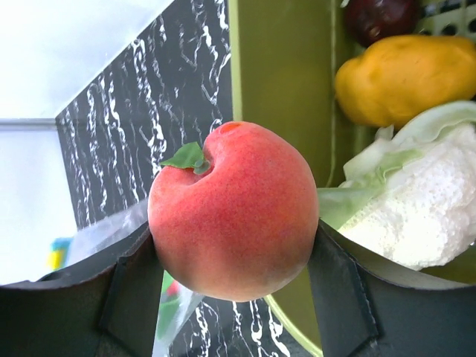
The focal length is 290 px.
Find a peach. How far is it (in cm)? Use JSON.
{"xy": [233, 226], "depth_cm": 9.6}
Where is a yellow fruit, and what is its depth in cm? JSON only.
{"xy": [407, 74], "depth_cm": 18.5}
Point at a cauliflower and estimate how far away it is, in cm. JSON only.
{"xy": [404, 204], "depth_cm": 18.0}
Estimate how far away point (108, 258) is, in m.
0.088
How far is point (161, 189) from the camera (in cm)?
10.7
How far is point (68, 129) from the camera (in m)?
0.805
